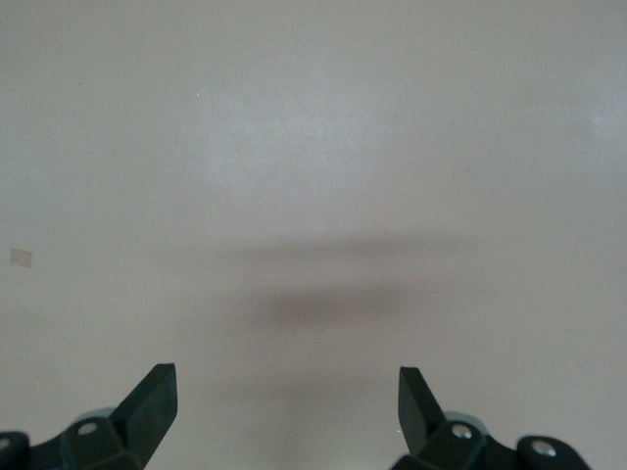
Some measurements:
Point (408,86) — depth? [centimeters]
Depth: 52 centimeters.
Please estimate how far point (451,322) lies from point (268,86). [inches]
17 inches
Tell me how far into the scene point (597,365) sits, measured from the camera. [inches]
Approximately 23 inches.
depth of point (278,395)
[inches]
The depth is 23 inches.
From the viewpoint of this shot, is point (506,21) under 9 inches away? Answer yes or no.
no
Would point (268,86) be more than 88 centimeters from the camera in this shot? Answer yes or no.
no
